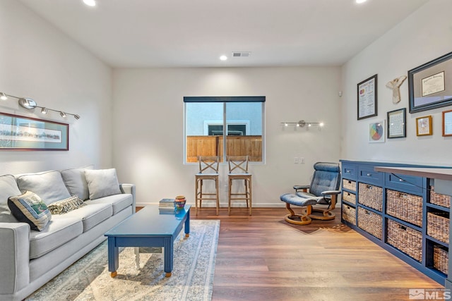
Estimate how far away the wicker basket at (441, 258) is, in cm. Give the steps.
Opposite edges: (440, 246), (440, 271)
True size ~ 23.8 cm
Size in pixels = 271 - 246 = 25 px
Focal length ~ 220 px
Depth = focal length * true size / size in pixels = 220 * 23.8 / 25 = 209.4 cm
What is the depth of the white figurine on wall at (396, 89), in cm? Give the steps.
Opposite edges: (396, 77), (396, 104)
True size ~ 35.7 cm
Size in pixels = 104 - 77 = 27 px
Depth = focal length * true size / size in pixels = 220 * 35.7 / 27 = 290.9 cm
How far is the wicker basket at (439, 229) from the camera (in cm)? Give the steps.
Opposite edges: (438, 212), (439, 240)
True size ~ 25.9 cm
Size in pixels = sqrt((439 - 438)**2 + (240 - 212)**2) = 28 px
Depth = focal length * true size / size in pixels = 220 * 25.9 / 28 = 203.5 cm
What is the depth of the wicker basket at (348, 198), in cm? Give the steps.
Opposite edges: (341, 194), (356, 199)
True size ~ 23.5 cm
Size in pixels = sqrt((356 - 341)**2 + (199 - 194)**2) = 16 px
Depth = focal length * true size / size in pixels = 220 * 23.5 / 16 = 323.1 cm
